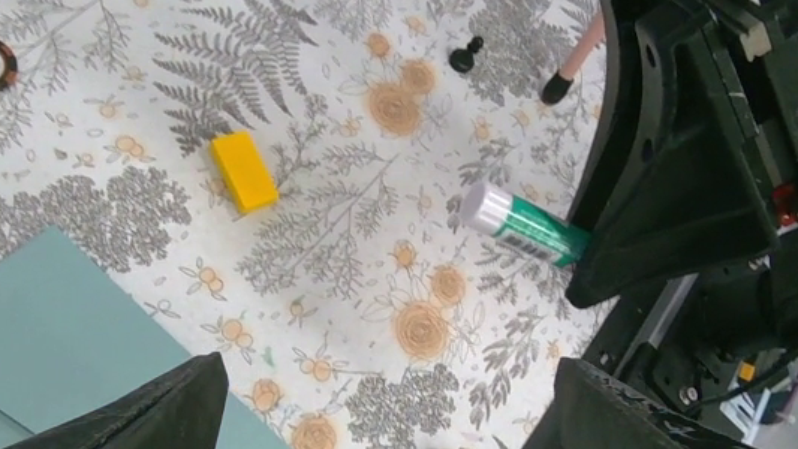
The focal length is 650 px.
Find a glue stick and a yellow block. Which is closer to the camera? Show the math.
Glue stick: at (497, 213), depth ≈ 24.9 cm
Yellow block: at (250, 183), depth ≈ 40.8 cm
Compare the depths: 24.9 < 40.8
Closer to the camera: glue stick
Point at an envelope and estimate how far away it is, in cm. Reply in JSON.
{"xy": [38, 344], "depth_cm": 34.1}
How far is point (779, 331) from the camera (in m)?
0.472
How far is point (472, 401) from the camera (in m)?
0.442
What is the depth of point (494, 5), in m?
0.570
